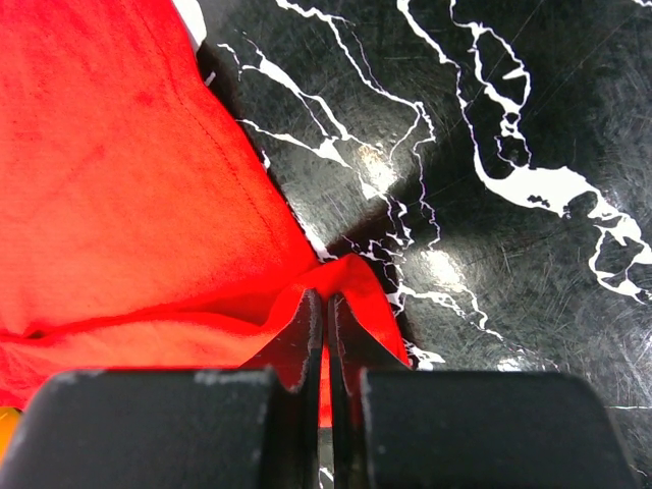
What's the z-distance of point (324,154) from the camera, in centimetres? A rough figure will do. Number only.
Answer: 15
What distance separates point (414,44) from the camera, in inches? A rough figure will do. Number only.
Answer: 5
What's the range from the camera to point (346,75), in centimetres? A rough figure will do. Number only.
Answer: 13
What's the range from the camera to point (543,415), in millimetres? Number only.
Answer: 32
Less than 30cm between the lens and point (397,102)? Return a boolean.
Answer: true
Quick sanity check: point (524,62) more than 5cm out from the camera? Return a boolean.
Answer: true
